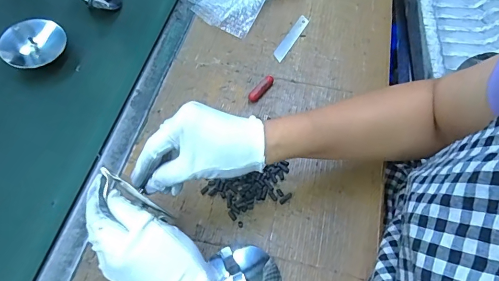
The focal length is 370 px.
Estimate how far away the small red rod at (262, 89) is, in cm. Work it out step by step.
Edge pixels: (272, 76), (249, 102)
Real span ≈ 4.9 cm
Span in pixels = √((272 - 249)² + (102 - 76)²) = 35 px
Distance from the camera = focal length · real span / span in pixels = 370 · 4.9 / 35 = 51.8 cm
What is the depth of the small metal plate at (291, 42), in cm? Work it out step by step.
Edge pixels: (306, 17), (275, 59)
Real span ≈ 8.1 cm
Span in pixels = √((306 - 275)² + (59 - 17)²) = 52 px
Distance from the camera = focal length · real span / span in pixels = 370 · 8.1 / 52 = 57.6 cm
